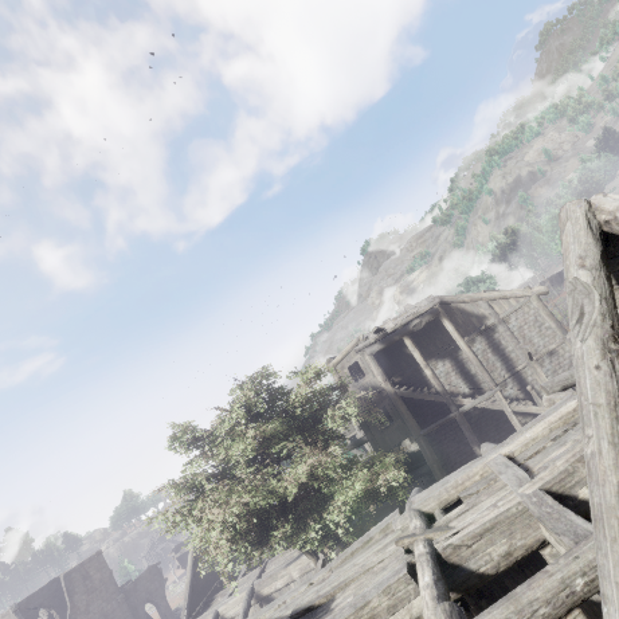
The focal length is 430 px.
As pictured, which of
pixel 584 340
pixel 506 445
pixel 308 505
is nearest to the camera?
pixel 584 340

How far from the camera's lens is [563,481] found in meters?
6.51

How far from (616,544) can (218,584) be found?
31038 millimetres

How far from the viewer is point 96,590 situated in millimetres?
42245

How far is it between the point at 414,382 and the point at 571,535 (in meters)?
19.9

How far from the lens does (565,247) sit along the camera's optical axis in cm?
469

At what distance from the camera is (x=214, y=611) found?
23711 mm

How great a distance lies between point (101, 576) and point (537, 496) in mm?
48883

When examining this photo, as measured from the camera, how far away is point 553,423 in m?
8.53

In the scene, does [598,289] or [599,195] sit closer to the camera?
[598,289]

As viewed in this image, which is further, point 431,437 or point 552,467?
point 431,437

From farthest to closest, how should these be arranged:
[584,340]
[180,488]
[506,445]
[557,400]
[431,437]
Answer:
[431,437] > [180,488] > [557,400] > [506,445] > [584,340]

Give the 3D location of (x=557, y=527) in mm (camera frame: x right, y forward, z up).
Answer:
(3176, 5215, -2775)

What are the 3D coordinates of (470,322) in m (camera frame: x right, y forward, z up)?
(9.41, 24.03, -0.80)

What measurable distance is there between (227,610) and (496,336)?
815 inches

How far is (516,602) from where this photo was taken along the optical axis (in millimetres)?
4549

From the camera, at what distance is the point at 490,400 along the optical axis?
69.6 ft

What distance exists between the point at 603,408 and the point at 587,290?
1315 mm

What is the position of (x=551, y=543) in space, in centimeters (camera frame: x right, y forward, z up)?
(356, 602, -343)

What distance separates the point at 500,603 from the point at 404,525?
4.42 m

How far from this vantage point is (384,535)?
917 cm

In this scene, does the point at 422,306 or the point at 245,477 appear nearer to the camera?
the point at 245,477

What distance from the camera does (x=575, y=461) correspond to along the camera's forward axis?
6.51 meters
